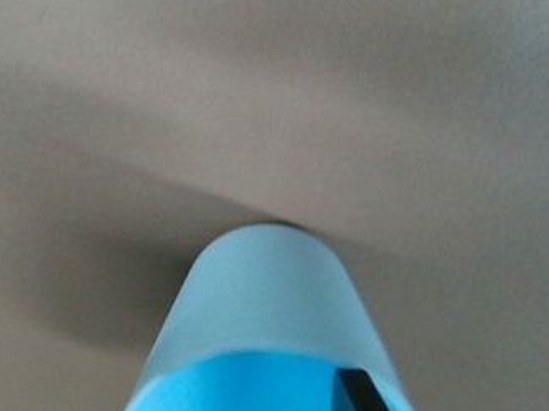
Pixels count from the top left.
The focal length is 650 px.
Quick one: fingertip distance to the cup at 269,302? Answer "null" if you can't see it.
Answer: 41 millimeters from the fingertips.
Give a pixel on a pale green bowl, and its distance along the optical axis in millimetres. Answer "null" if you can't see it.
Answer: null
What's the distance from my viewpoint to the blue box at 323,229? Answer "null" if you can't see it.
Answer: null
